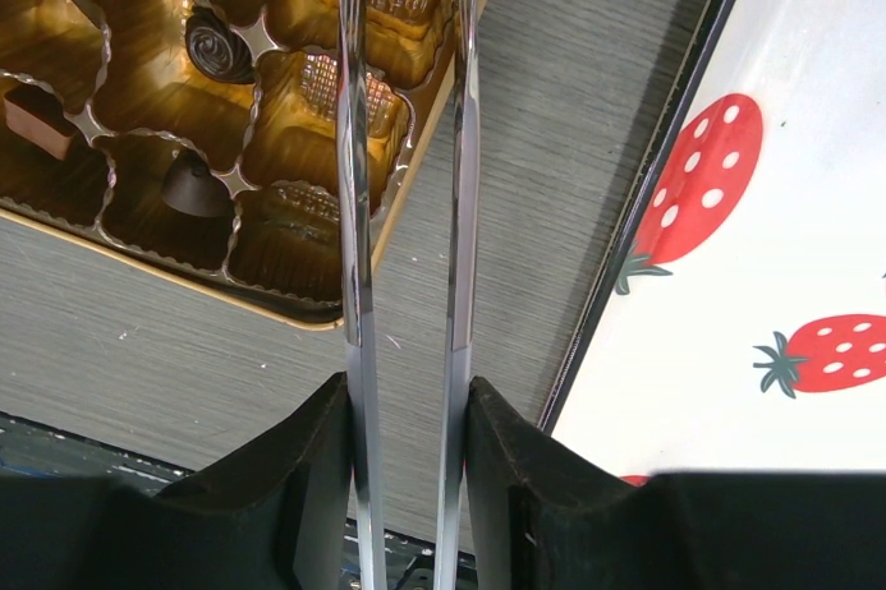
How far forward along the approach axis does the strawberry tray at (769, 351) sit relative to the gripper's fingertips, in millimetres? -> Approximately 58 mm
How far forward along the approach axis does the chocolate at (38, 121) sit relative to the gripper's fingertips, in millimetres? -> Approximately 74 mm
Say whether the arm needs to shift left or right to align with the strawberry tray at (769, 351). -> Right
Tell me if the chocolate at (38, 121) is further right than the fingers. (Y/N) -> N
